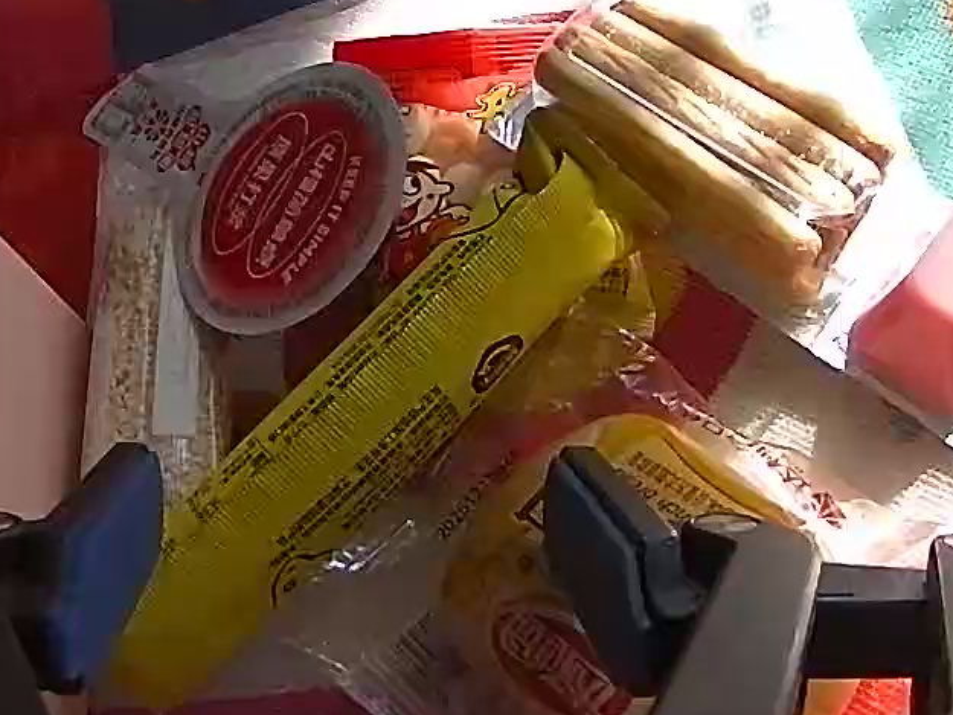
If the gripper were directly over the pink wrapped sweet but should be over the round red-lidded cup, which way should it shift to correct the error, left or right?
Answer: Left.
After the wrist spins the camera half a turn around its viewing axis, where would the pink wrapped sweet be relative to the round red-lidded cup: left or right?
Answer: Left.
If the photo is revealed on screen with an upward wipe, which of the long yellow packet @ (389,407) or the round red-lidded cup shows up first?
Answer: The long yellow packet.
